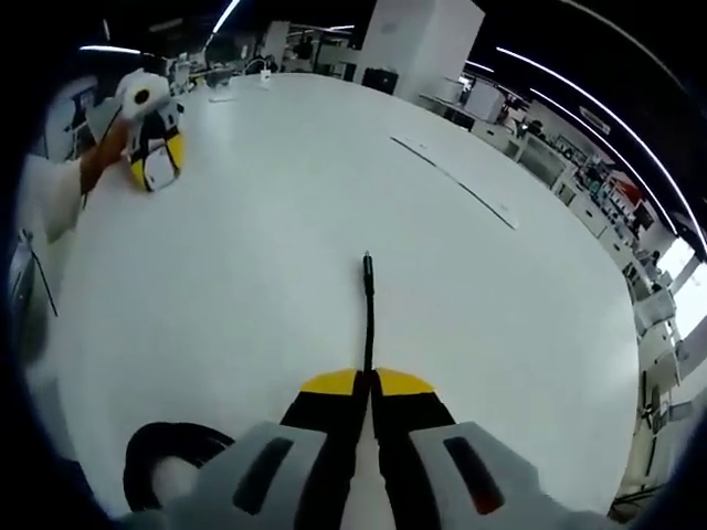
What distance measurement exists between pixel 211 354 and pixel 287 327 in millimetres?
53

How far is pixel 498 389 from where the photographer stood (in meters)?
0.138

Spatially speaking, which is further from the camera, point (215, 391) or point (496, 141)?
point (496, 141)

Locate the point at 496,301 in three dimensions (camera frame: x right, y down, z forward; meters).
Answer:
(0.122, 0.031, 0.195)

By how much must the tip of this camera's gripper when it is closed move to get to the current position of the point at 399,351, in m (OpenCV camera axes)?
(0.010, -0.002, 0.016)

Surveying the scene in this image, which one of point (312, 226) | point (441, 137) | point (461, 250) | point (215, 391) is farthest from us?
point (441, 137)

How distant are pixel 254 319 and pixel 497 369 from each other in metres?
0.179

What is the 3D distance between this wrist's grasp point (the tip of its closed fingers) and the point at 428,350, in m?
0.037

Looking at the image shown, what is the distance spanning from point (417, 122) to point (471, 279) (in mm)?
621

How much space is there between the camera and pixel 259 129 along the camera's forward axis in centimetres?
33.0

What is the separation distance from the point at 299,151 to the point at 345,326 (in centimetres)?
26.1

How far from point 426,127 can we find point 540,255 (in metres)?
0.508

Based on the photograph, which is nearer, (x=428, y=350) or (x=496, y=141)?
(x=428, y=350)

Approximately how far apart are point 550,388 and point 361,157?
0.371m

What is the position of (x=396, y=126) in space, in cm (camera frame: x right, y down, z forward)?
(7.3, -35.1, 49.5)

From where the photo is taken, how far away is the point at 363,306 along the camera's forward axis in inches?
6.30

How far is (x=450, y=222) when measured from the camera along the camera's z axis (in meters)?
0.258

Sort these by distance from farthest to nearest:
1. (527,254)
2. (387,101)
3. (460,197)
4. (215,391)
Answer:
1. (387,101)
2. (460,197)
3. (527,254)
4. (215,391)

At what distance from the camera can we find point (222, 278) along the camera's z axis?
0.471ft

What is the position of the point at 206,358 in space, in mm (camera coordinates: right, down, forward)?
(-95, 53, 107)

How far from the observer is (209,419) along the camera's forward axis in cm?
8.6

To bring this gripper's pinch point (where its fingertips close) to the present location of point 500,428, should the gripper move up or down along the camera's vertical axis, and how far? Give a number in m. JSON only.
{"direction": "down", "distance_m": 0.059}

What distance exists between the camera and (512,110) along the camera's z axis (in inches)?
131.77

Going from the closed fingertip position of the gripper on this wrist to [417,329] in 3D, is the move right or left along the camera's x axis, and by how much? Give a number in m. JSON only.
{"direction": "right", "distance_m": 0.024}

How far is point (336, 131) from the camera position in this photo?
0.376 metres

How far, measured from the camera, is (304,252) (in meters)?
0.178

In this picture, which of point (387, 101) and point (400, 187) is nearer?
point (400, 187)
